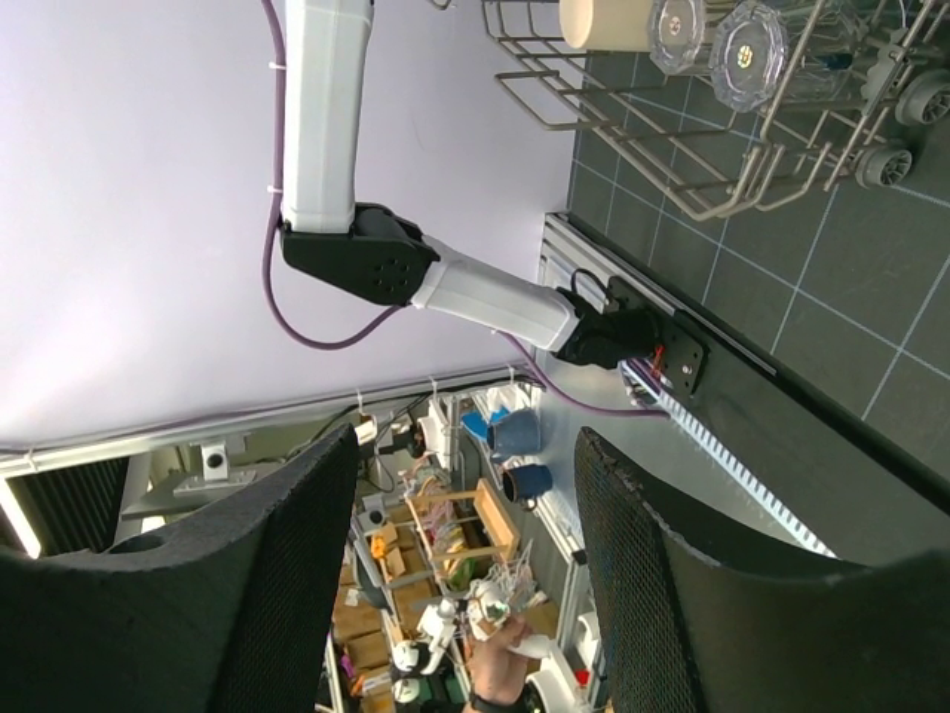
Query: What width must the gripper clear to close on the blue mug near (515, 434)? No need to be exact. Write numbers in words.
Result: one hundred four millimetres
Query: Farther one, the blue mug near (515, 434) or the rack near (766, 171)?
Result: the blue mug
